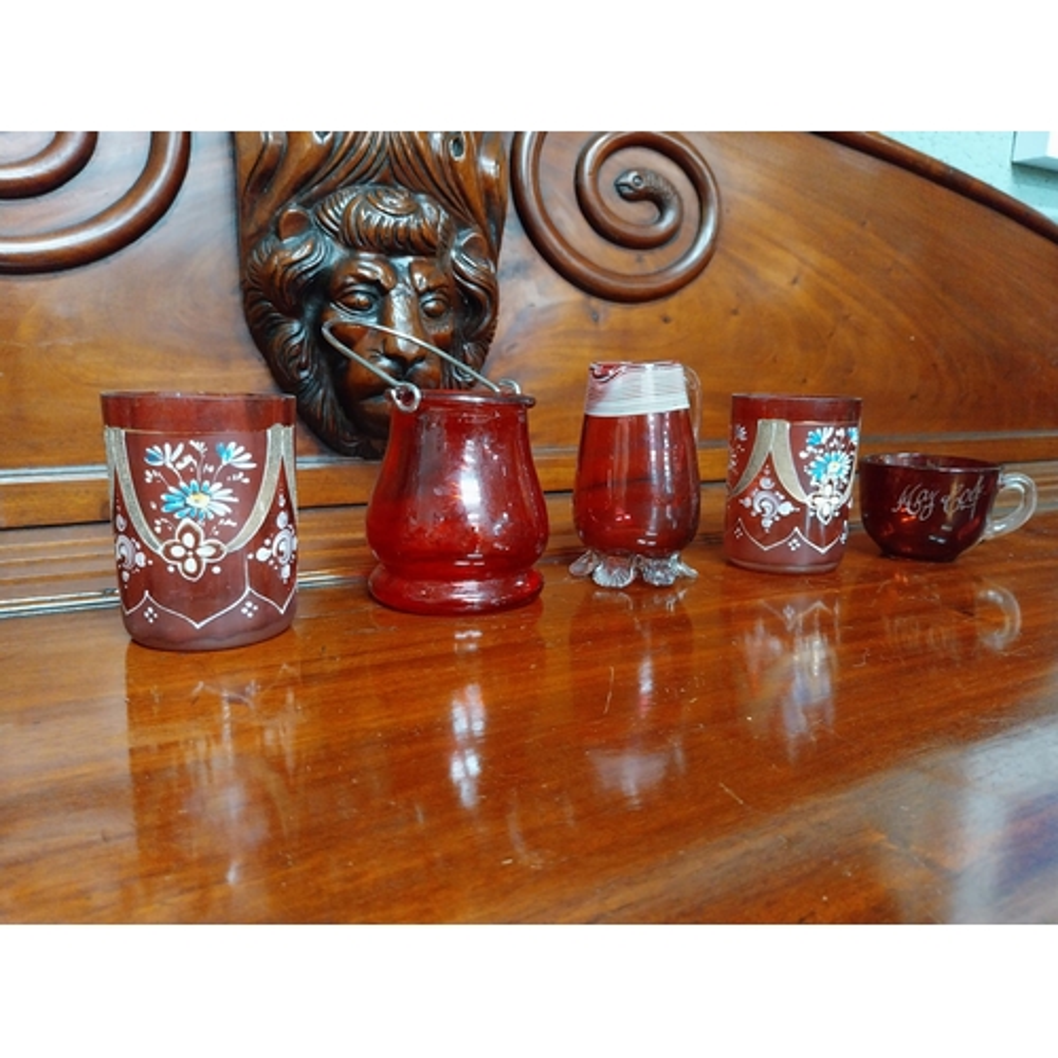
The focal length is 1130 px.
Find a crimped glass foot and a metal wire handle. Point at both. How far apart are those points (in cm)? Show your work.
Crimped glass foot: pixel (631, 570), depth ≈ 52.7 cm
Metal wire handle: pixel (411, 390), depth ≈ 46.8 cm
Gap across the image ≈ 12.3 cm
Depth gap = 52.7 - 46.8 = 5.9 cm
Total distance = sqrt(gap across the image^2 + depth gap^2) = sqrt(12.3^2 + 5.9^2) = 13.6 cm
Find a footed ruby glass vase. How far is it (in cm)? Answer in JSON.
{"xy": [458, 506], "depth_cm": 46.4}
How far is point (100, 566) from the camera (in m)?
0.52
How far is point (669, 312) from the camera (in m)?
0.67
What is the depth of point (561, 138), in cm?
62.1
